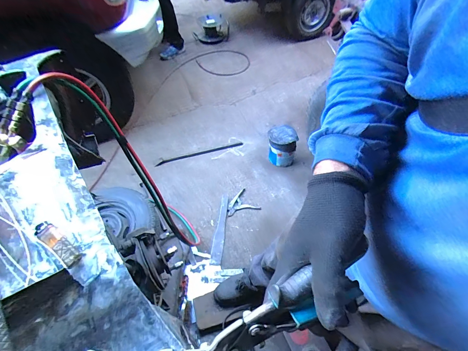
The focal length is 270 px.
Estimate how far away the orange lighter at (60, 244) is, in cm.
36.8
